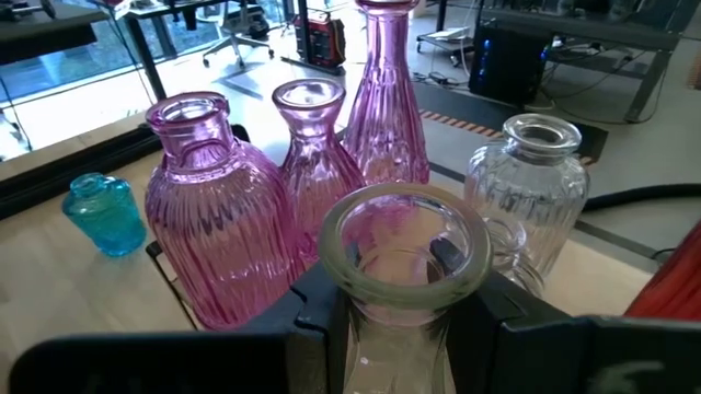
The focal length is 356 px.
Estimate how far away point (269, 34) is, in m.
3.698
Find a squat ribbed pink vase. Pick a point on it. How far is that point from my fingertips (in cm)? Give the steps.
Where the fingertips would meet: at (392, 258), depth ≈ 10.9 cm
Squat ribbed pink vase: at (217, 235), depth ≈ 14.4 cm
Forward = object depth - fingertip depth = 14.4 - 10.9 = 3.5 cm
Right of the fingertips ≈ -6.7 cm
Down from the fingertips ≈ -0.3 cm
Straight-line distance = sqrt(forward^2 + right^2 + down^2) = sqrt(3.5^2 + (-6.7)^2 + (-0.3)^2) = 7.6 cm
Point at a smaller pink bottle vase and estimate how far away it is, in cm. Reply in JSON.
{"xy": [314, 159], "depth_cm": 18.8}
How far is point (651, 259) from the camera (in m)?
1.466
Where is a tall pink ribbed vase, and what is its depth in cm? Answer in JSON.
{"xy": [386, 93], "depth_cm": 21.9}
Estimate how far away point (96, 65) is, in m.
3.108
